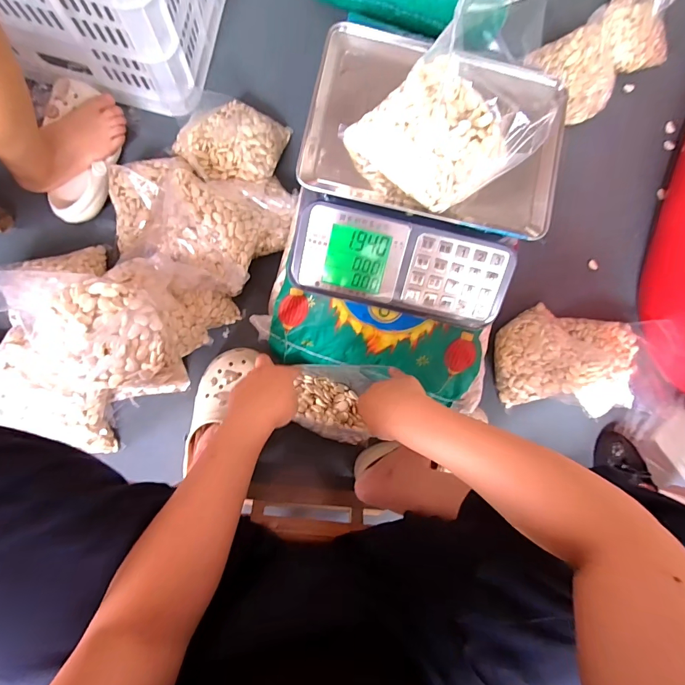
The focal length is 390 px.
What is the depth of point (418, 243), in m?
0.49
